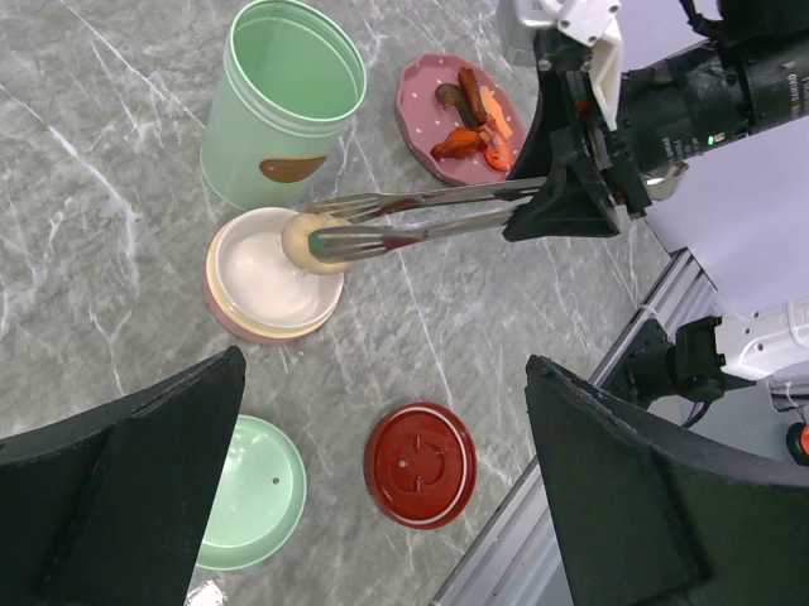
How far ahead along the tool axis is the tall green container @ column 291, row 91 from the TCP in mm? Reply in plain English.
The remaining forward travel before the fingers are even with the tall green container @ column 291, row 91 is 350 millimetres.

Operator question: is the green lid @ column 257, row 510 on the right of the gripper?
no

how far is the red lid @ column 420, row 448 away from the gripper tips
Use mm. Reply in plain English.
The gap from the gripper tips to the red lid @ column 420, row 448 is around 356 millimetres.

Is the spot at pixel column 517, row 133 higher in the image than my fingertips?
Yes.

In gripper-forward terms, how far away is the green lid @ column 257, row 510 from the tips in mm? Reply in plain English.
Only counting the approach direction, the green lid @ column 257, row 510 is forward of the fingertip plane by 40 millimetres.

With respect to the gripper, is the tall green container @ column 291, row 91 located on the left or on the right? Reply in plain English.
Relative to the gripper, the tall green container @ column 291, row 91 is on the left.

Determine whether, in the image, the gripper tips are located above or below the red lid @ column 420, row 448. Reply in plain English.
In the image, the gripper tips are above the red lid @ column 420, row 448.

